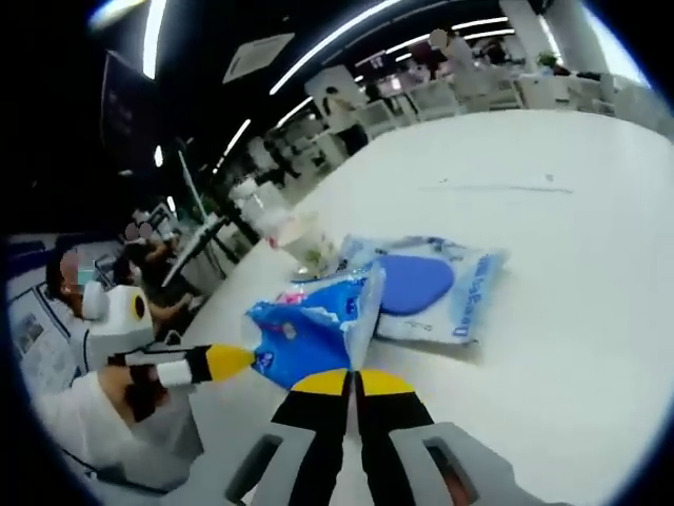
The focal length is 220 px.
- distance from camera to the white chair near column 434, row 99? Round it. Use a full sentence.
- Along the camera's viewing axis, the white chair near column 434, row 99 is 160 centimetres out.
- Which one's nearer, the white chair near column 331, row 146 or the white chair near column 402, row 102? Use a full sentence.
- Measured from the camera, the closer of the white chair near column 331, row 146 and the white chair near column 402, row 102 is the white chair near column 402, row 102.
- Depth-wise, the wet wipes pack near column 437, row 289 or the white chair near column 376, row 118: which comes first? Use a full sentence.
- From the camera's viewpoint, the closer of the wet wipes pack near column 437, row 289 and the white chair near column 376, row 118 is the wet wipes pack.
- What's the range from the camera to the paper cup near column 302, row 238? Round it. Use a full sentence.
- The paper cup near column 302, row 238 has a depth from the camera of 29 centimetres.
